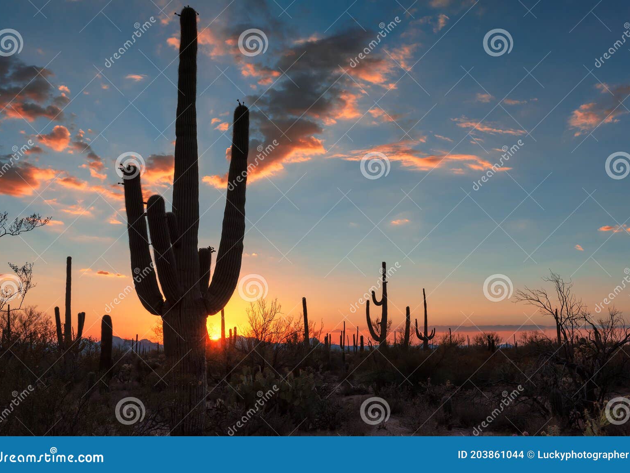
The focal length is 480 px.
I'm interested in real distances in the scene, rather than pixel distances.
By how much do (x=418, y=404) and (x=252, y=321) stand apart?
23.6 ft

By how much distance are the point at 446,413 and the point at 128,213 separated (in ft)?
28.4

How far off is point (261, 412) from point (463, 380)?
7.24 m

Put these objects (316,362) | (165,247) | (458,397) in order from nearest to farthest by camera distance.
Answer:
1. (165,247)
2. (458,397)
3. (316,362)

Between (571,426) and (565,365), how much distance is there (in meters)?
1.23

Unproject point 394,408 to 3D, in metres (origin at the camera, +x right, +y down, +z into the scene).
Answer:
(2.16, 4.68, 13.10)

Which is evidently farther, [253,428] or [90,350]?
[90,350]

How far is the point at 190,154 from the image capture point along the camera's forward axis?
9.84 metres

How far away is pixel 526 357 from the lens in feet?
47.8

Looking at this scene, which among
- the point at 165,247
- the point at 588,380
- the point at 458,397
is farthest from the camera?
the point at 458,397

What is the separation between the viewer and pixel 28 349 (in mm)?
14261

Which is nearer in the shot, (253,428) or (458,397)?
(253,428)

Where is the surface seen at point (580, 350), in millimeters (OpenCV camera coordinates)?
(6004, 2588, 10883)

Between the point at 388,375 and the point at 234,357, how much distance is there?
5805 millimetres

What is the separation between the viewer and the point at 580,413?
10.1 m

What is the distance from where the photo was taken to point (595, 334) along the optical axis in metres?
10.6

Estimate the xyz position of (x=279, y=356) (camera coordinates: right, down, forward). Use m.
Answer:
(-1.20, 4.08, 16.33)

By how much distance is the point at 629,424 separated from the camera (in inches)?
379

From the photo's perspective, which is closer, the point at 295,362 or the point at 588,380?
the point at 588,380

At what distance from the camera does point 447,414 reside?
11637 mm

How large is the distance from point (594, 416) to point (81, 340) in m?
15.4

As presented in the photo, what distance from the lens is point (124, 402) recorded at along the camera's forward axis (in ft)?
28.2
